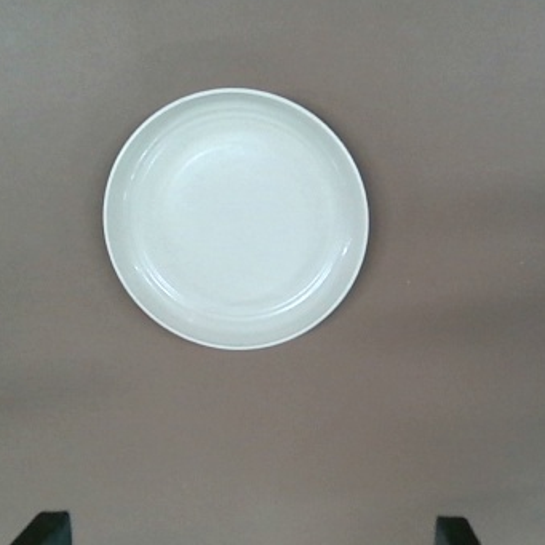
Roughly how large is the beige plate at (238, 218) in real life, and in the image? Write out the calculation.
Physical size ≈ 19.9 cm
Edge pixels: (103, 219), (369, 219)
Size in the image = 369 − 103 = 266 px
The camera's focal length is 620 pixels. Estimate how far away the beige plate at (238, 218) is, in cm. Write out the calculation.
Depth = focal length × physical size / size in the image = 620 × 19.9 / 266 = 46.4 cm
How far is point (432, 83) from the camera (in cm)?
45.5
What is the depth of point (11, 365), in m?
0.522
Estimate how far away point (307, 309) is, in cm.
49.4
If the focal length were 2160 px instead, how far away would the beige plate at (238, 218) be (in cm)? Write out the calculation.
Depth = focal length × physical size / size in the image = 2160 × 19.9 / 266 = 161.6 cm
